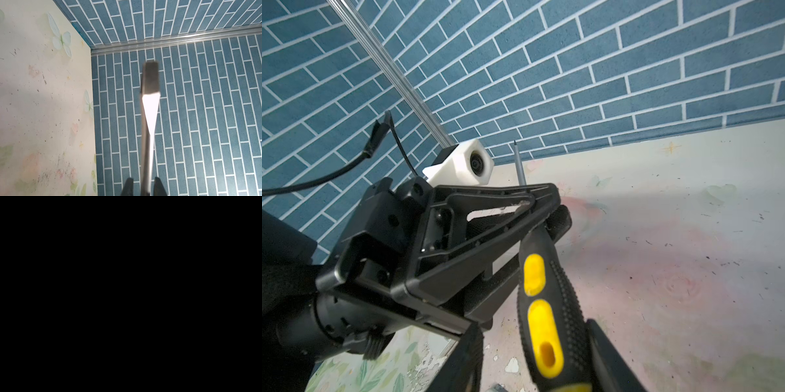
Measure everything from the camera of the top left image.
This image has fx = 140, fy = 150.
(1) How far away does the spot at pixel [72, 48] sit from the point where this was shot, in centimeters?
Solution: roughly 49.1 centimeters
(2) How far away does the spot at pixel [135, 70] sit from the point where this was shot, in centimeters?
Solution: roughly 68.0 centimeters
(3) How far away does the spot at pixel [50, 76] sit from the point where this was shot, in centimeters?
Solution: roughly 36.7 centimeters
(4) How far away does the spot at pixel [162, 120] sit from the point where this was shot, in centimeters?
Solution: roughly 61.6 centimeters
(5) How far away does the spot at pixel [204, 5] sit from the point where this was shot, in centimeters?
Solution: roughly 48.8 centimeters
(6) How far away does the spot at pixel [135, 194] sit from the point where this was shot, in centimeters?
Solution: roughly 58.1 centimeters
